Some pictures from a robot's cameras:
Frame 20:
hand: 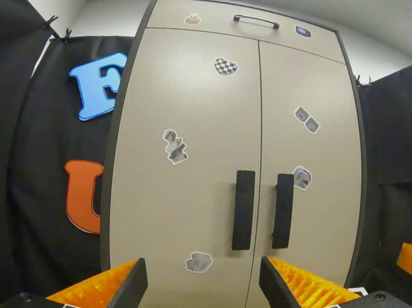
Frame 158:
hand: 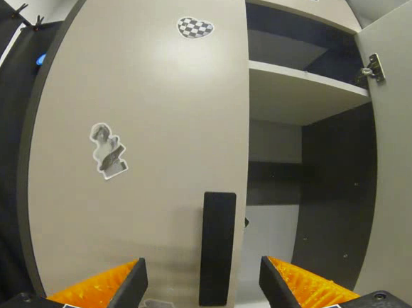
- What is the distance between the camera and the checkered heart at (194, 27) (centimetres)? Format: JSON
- {"estimate_cm": 24.5}
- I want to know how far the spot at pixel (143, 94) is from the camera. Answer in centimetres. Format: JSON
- {"estimate_cm": 22.2}
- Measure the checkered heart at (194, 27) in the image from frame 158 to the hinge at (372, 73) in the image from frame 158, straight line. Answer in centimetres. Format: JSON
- {"estimate_cm": 28.8}
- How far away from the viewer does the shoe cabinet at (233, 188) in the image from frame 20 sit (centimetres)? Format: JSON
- {"estimate_cm": 35.4}
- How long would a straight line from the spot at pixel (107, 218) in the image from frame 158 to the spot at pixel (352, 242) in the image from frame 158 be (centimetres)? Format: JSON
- {"estimate_cm": 39.3}
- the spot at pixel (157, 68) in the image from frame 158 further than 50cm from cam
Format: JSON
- {"estimate": false}
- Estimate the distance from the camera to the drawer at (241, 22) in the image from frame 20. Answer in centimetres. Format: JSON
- {"estimate_cm": 43.9}
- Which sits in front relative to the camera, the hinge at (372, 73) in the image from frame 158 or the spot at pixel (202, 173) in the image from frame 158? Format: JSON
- {"estimate": "spot at pixel (202, 173) in the image from frame 158"}
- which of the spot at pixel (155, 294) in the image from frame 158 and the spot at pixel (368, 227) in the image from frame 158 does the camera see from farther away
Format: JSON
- {"estimate": "spot at pixel (368, 227) in the image from frame 158"}
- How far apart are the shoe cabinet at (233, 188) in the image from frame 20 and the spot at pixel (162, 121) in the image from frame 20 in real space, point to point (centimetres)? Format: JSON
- {"estimate_cm": 16.7}
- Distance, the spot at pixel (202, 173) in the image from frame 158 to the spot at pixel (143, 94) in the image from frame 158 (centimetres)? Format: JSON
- {"estimate_cm": 11.1}
